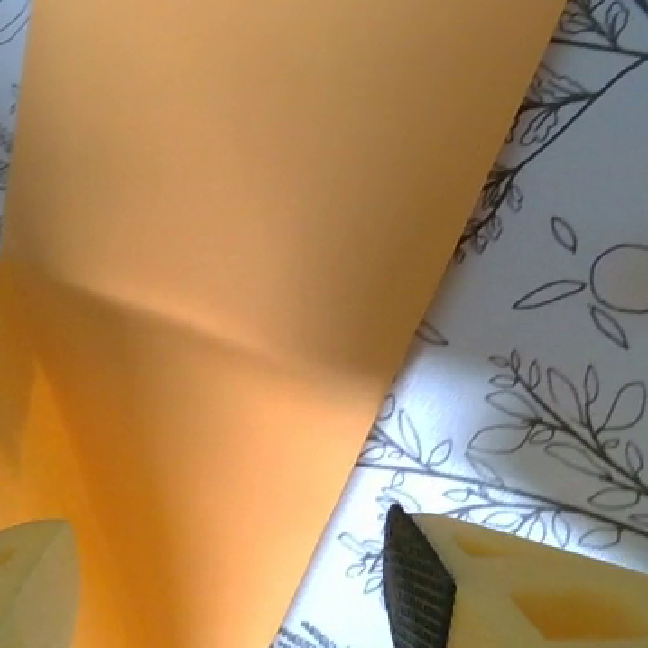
The lateral move that lines the hand up with the orange paper sheet at pixel <287, 40> is 8 millimeters right.
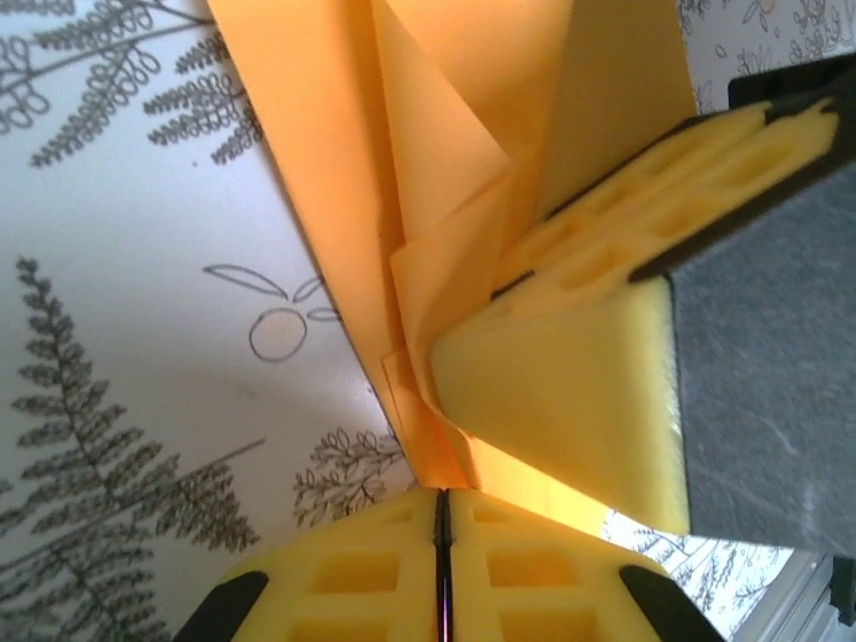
The lateral move that lines the hand up with the orange paper sheet at pixel <423, 123> is 3 millimeters left.
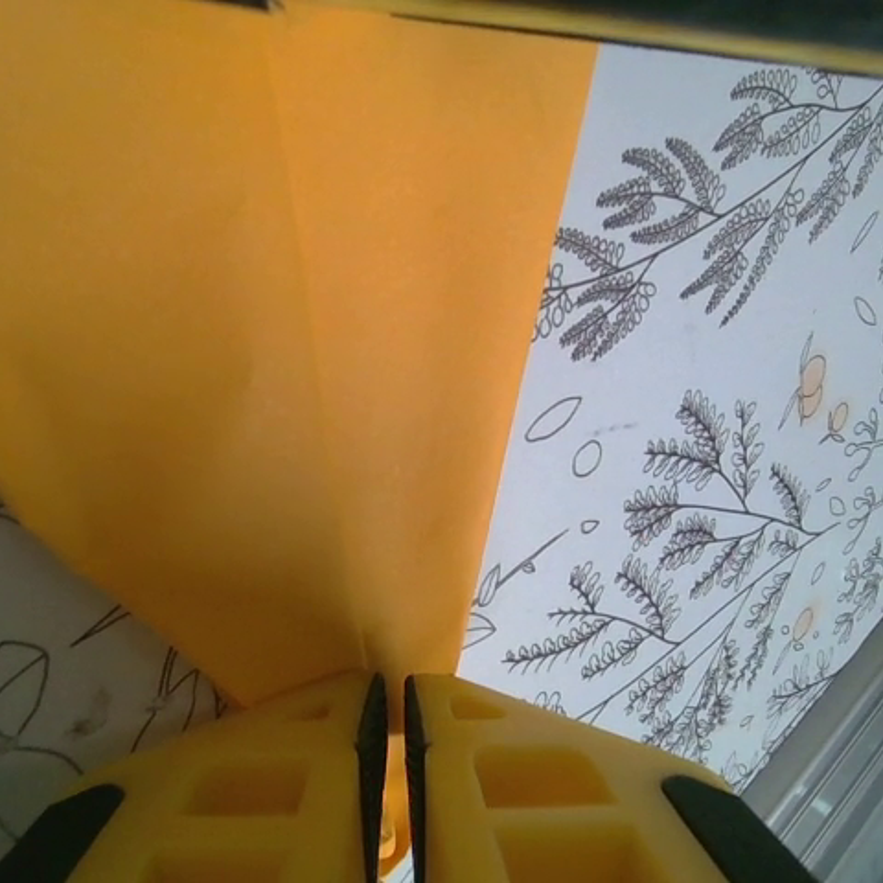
The lateral move that lines the hand up with the orange paper sheet at pixel <201, 258> is 18 millimeters left.
